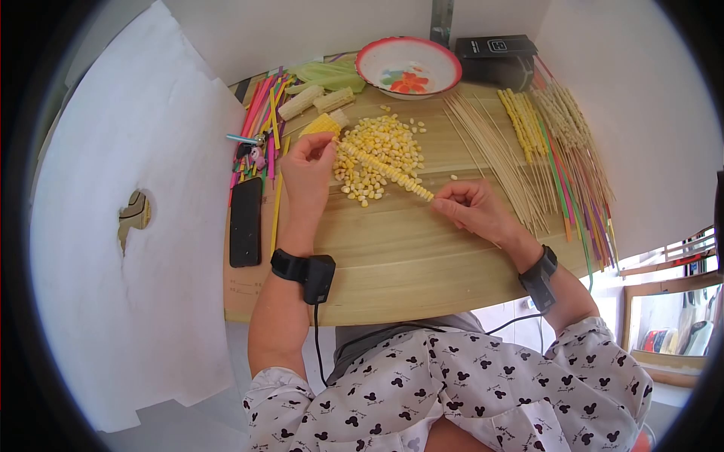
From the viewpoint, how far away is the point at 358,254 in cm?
34.8

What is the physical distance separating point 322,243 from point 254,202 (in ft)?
0.49

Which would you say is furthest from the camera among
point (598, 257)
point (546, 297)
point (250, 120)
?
point (250, 120)

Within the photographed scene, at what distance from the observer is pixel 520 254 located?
27.5 cm

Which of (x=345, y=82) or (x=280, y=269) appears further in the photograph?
(x=345, y=82)

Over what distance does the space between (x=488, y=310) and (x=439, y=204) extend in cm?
91.6

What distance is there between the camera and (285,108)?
0.40 metres

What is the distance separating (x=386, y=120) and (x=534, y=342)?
1.23 m

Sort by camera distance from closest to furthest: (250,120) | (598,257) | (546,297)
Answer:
(546,297), (598,257), (250,120)

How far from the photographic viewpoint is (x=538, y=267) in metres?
0.24

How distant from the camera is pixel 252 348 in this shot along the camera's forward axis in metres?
0.27

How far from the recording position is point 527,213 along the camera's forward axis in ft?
1.12

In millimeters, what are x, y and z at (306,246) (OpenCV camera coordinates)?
(-101, 31, 305)

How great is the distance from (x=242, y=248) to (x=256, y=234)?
0.04 meters

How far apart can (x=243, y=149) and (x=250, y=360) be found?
380mm

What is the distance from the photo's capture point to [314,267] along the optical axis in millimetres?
283

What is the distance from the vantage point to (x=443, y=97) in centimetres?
41.1

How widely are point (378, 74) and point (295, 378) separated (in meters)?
0.56

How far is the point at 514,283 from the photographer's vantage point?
0.32m

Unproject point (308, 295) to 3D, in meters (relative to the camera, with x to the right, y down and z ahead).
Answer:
(-0.095, 0.096, 0.288)

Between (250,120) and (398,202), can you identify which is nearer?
(398,202)

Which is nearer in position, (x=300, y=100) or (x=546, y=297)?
(x=546, y=297)

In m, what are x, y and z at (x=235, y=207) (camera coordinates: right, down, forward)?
(-0.273, -0.029, 0.373)
